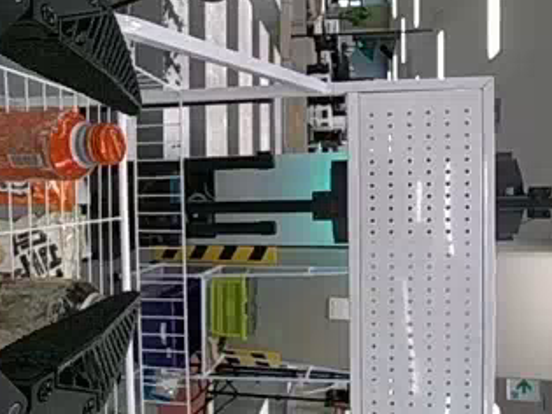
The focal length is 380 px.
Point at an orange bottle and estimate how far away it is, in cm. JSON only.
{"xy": [44, 146], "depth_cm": 33.1}
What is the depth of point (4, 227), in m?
0.548
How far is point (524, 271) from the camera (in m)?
2.005
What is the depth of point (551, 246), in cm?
217.5
